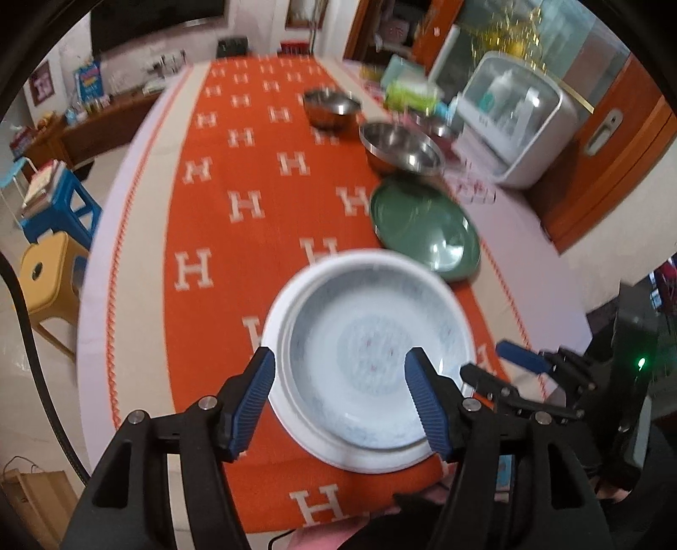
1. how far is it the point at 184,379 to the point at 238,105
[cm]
52 centimeters
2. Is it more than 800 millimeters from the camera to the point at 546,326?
no
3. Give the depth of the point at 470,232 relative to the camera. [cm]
35 centimeters
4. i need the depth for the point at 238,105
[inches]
17 inches
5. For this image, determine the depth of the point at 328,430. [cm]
20 centimeters
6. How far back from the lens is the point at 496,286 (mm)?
338 millimeters
